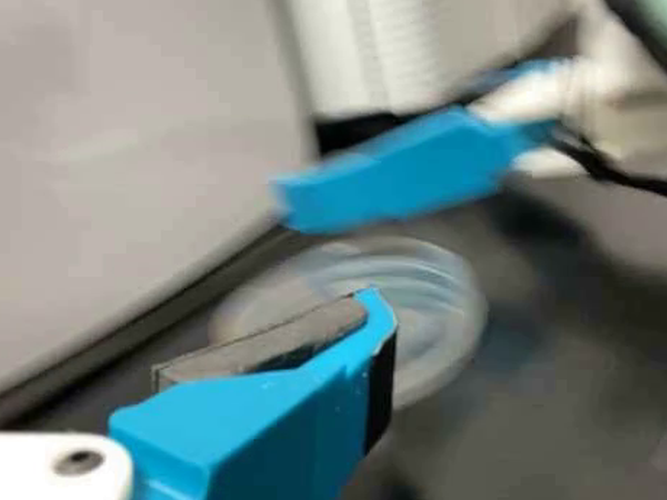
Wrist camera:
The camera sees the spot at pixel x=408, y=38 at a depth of 49.4 centimeters.
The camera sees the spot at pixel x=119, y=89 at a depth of 36.7 centimeters.
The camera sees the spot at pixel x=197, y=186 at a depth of 41.5 centimeters.
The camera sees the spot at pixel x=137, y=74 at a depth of 37.5 centimeters.
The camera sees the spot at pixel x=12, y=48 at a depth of 31.9 centimeters.
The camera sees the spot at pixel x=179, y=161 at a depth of 40.3 centimeters.
